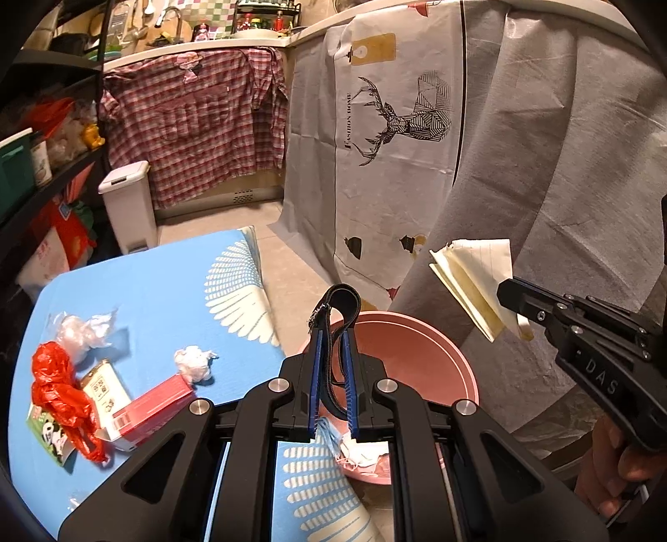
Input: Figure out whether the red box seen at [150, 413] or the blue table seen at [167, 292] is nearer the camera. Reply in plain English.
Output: Checking the blue table seen at [167, 292] against the red box seen at [150, 413], the one with less depth is the red box.
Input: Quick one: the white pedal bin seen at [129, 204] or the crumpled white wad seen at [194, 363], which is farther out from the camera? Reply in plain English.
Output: Of the crumpled white wad seen at [194, 363] and the white pedal bin seen at [129, 204], the more distant from the viewpoint is the white pedal bin.
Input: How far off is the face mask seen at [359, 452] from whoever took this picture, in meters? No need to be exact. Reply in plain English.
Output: The range from the camera to the face mask seen at [359, 452] is 0.42 m.
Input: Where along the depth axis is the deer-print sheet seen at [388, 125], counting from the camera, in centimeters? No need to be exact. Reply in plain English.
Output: Along the camera's viewing axis, the deer-print sheet seen at [388, 125] is 40 cm out.
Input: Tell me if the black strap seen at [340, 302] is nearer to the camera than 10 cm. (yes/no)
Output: No
